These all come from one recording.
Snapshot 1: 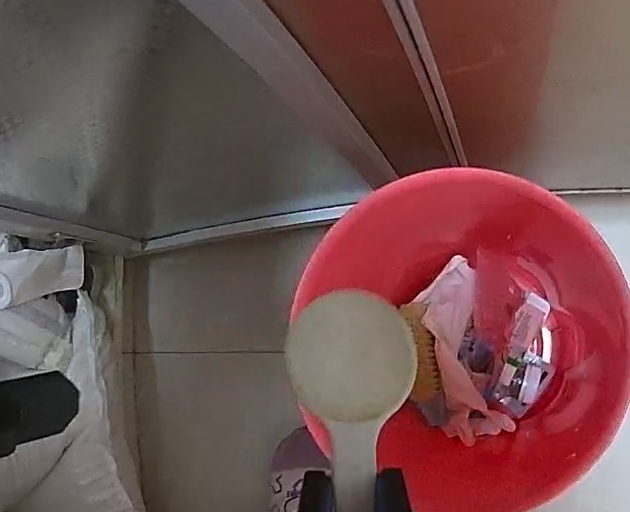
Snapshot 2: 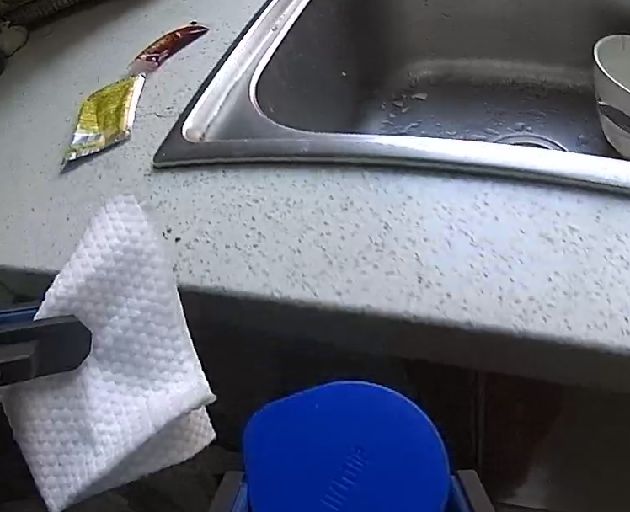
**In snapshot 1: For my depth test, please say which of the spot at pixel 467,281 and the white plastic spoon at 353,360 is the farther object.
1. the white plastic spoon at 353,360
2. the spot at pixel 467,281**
2

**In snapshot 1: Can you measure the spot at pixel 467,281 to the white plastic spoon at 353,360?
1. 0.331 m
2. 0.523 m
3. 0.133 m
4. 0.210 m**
1

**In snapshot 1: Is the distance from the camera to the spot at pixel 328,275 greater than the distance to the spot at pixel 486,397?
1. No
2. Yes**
1

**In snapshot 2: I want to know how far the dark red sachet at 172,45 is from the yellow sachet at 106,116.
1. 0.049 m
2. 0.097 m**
2

